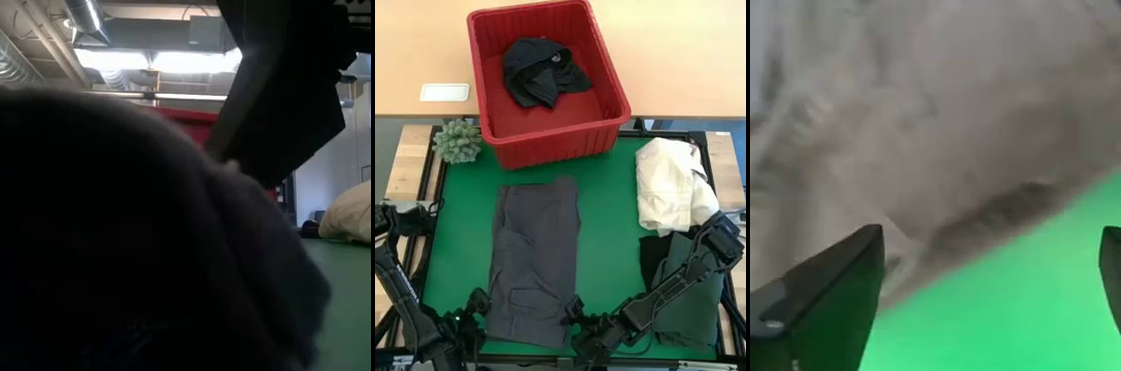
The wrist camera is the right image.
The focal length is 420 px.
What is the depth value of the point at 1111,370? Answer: roughly 15.5 cm
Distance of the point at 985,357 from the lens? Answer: roughly 18.0 cm
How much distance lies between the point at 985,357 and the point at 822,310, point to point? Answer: roughly 12.9 cm
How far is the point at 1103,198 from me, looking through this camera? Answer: roughly 14.5 cm
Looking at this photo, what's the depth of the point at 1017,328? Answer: roughly 17.0 cm
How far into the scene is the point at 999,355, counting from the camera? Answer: roughly 17.7 cm
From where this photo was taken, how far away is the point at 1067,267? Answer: roughly 15.6 cm
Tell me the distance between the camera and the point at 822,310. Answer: roughly 7.0 cm
